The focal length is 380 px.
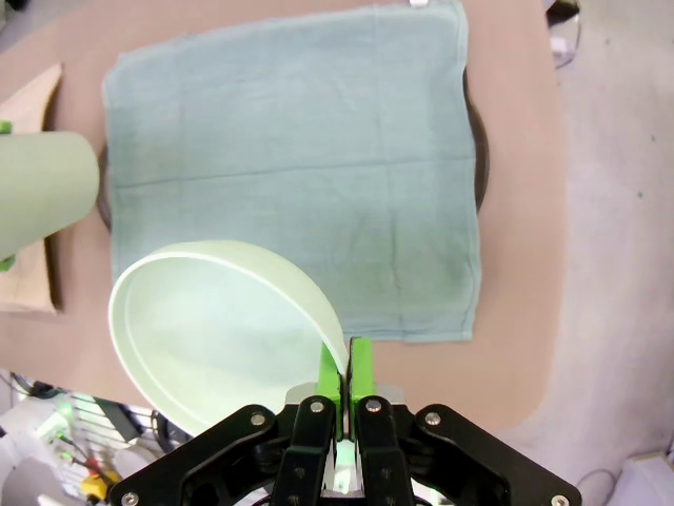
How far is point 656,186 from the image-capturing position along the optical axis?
43.20 inches

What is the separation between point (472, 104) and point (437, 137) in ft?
0.15

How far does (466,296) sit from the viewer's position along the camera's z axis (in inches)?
14.38

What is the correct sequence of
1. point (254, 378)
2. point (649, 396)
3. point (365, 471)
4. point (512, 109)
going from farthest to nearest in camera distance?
point (649, 396)
point (512, 109)
point (254, 378)
point (365, 471)

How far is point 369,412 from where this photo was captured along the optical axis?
10.3cm

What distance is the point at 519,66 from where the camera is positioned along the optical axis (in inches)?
12.98

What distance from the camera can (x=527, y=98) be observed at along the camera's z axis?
0.34 metres

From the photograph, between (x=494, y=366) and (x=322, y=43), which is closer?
(x=322, y=43)

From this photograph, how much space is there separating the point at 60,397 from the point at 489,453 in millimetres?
929

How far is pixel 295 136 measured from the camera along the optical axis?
36.6 centimetres

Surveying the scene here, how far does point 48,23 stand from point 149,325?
59.0cm

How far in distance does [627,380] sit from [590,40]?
1.38m

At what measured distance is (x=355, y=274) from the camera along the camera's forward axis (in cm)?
38.5

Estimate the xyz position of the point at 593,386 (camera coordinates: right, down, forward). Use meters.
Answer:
(1.054, 0.526, 1.275)

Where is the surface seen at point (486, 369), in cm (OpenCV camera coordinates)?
(16.3, 12.2, 38.9)

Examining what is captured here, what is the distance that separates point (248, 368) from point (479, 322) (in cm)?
28.6

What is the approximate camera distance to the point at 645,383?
4.044ft

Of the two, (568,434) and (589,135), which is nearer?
(589,135)

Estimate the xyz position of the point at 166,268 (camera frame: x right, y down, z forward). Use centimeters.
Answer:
(-6.8, 0.4, 14.2)

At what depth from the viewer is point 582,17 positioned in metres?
1.02

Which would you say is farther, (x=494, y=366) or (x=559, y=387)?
(x=559, y=387)

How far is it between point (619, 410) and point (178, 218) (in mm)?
1817

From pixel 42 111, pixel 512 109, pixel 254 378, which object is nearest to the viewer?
pixel 254 378
